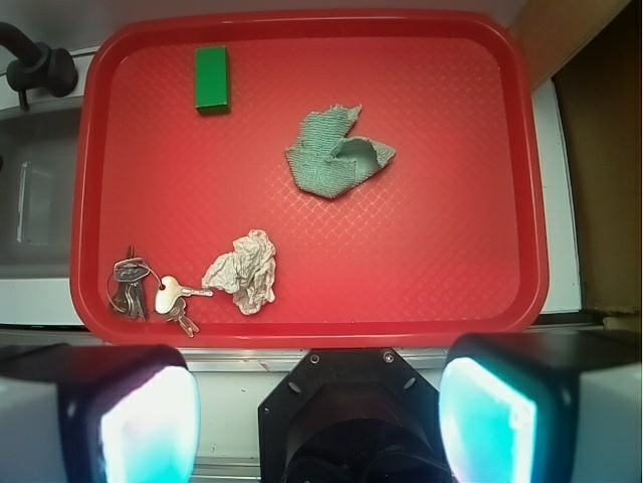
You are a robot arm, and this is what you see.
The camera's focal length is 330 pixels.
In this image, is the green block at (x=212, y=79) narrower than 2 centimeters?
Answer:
Nope
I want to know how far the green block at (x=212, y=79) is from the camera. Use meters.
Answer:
0.309 meters
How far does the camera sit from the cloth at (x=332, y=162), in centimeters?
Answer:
29.9 centimeters
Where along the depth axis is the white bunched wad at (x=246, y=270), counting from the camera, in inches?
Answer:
11.3 inches
